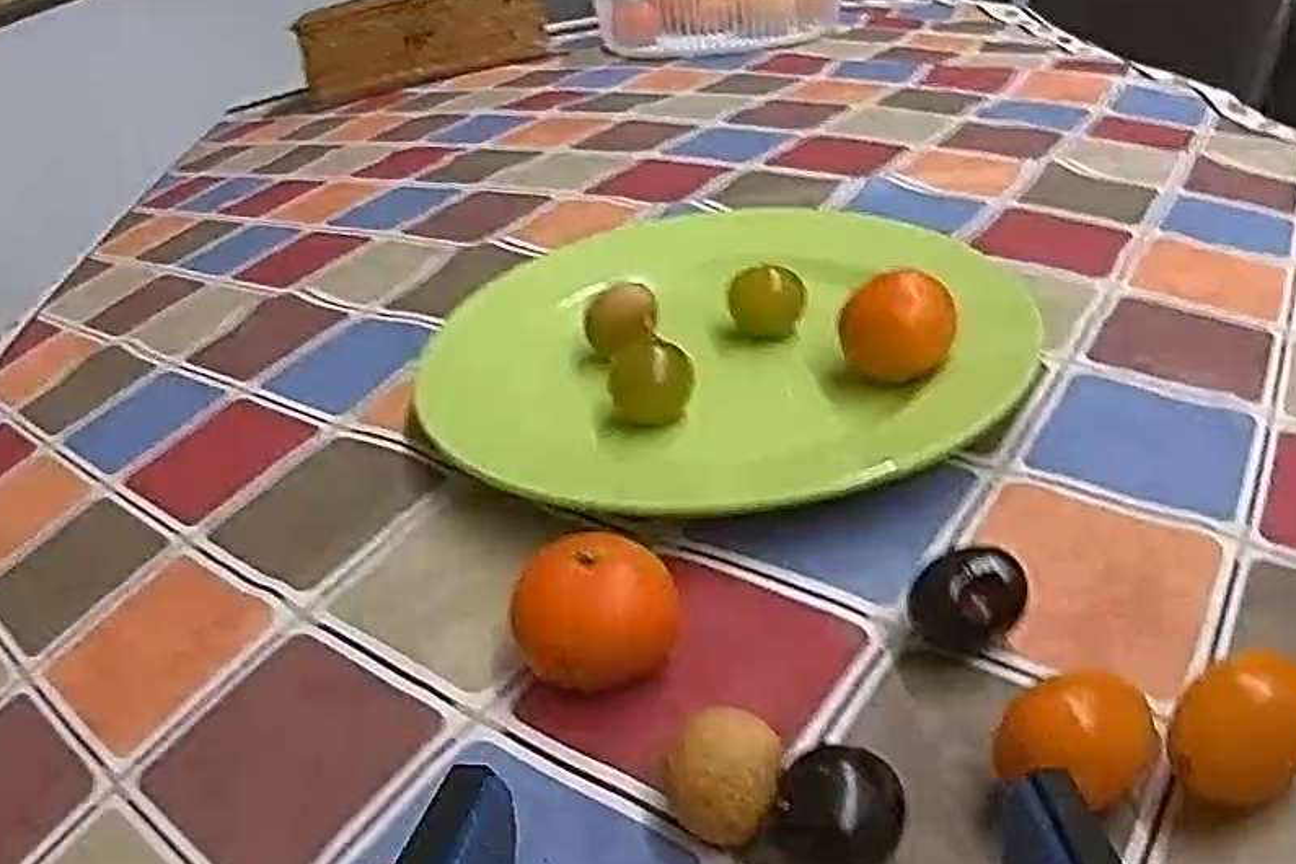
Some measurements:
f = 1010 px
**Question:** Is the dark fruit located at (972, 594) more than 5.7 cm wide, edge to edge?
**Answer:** no

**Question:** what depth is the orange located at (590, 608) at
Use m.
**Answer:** 0.22

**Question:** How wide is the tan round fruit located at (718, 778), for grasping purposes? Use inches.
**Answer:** 1

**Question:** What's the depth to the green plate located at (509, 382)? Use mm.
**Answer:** 345

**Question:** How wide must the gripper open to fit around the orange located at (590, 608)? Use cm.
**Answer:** 4

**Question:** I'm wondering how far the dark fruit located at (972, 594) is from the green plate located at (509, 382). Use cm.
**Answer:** 19

